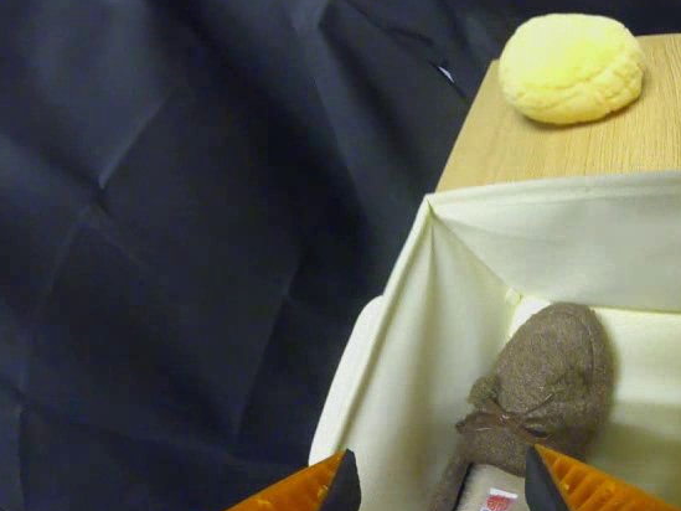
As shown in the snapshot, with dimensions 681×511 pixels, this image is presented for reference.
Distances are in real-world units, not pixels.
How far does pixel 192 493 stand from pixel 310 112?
2.633 feet

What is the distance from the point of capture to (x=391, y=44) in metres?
0.715

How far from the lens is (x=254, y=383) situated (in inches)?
26.05

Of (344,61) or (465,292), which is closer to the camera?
(465,292)

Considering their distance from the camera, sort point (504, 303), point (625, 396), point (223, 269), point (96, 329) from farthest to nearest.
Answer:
1. point (223, 269)
2. point (96, 329)
3. point (504, 303)
4. point (625, 396)

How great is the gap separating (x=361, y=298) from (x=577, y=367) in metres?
0.620

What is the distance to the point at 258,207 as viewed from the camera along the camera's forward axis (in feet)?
2.249

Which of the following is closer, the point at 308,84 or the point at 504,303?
the point at 504,303

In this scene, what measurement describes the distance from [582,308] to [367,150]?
64.8 centimetres

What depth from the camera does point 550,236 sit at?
19.5 centimetres

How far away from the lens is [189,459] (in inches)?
21.92

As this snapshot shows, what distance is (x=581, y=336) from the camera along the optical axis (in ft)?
0.700

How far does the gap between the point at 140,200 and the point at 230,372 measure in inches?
13.48

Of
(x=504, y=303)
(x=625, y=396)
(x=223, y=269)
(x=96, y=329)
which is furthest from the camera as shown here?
(x=223, y=269)

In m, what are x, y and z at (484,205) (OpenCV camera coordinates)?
(0.073, -0.031, 0.200)

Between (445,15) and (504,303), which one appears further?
(445,15)

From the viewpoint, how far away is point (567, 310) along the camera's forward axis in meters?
0.233

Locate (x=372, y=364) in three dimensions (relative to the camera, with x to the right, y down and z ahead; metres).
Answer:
(0.015, 0.064, 0.203)

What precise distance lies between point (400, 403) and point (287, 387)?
1.740 ft

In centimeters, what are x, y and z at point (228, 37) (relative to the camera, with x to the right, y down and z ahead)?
(-22.9, -44.8, 62.2)

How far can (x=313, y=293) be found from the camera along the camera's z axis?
749 millimetres

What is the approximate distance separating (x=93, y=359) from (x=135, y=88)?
0.458 metres

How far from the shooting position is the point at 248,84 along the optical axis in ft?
2.193
